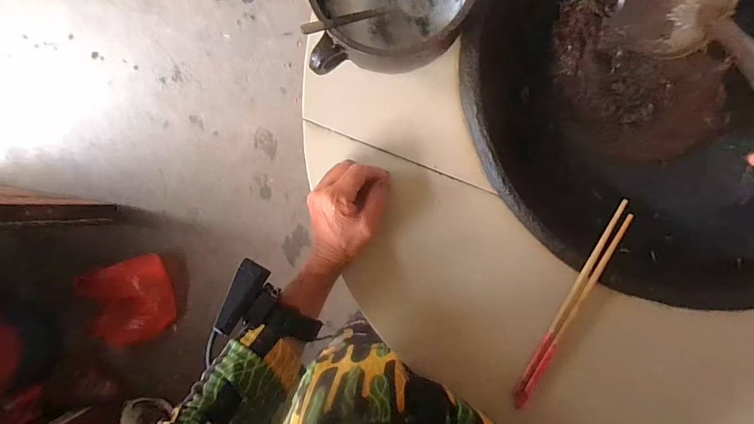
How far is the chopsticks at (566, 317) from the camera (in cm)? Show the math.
Edge pixels: (629, 200), (513, 401)
True size ≈ 24.7 cm
Size in the image = √((629 − 513)² + (401 − 200)²) = 232 px
Focal length ≈ 380 px
Depth = focal length × true size ÷ size in the image = 380 × 24.7 ÷ 232 = 40.5 cm
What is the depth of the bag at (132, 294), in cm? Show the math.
Edge pixels: (92, 325), (176, 297)
True size ≈ 30.3 cm
Size in the image = √((176 − 92)² + (325 − 297)²) = 89 px
Depth = focal length × true size ÷ size in the image = 380 × 30.3 ÷ 89 = 129.4 cm
